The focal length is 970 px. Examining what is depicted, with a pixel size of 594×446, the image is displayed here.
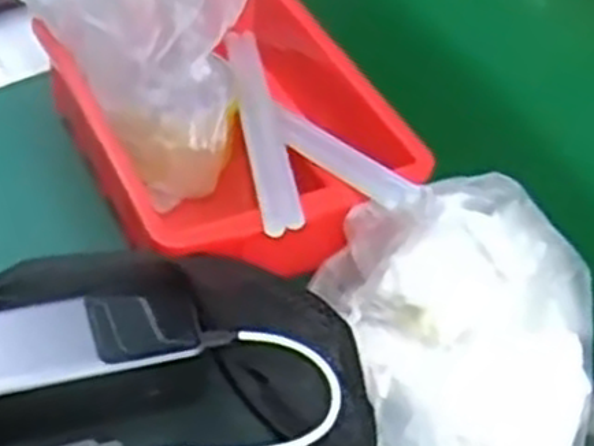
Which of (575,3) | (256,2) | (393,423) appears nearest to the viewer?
(393,423)

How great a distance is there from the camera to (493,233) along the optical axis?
1.738 ft

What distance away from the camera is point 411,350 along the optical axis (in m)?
0.539

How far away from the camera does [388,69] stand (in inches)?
46.92

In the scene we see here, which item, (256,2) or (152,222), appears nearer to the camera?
(152,222)

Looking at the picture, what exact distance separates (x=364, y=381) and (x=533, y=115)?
26.00 inches

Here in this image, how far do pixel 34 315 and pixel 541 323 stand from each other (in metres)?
0.274

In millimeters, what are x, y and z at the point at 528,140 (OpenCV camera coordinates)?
(254, -90, 1103)

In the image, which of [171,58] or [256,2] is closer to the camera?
[171,58]

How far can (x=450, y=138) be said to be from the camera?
1.149 meters

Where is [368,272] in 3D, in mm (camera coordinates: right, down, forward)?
(41, 29, 561)

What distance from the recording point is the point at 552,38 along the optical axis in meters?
1.096

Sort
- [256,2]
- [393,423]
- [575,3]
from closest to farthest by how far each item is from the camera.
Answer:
1. [393,423]
2. [256,2]
3. [575,3]

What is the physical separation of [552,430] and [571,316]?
0.066 m

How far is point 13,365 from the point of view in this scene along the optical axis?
479mm

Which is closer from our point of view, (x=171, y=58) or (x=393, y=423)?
(x=393, y=423)

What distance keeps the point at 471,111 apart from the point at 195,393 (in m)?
0.696

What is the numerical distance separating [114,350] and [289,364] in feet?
0.315

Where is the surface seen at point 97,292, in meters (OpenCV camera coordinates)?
(-0.108, 0.037, 0.518)

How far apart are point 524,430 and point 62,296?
25.4cm

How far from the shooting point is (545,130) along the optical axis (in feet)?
3.583

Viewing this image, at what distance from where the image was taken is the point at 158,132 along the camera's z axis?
0.591 m

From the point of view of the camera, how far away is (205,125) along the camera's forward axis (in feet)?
1.949
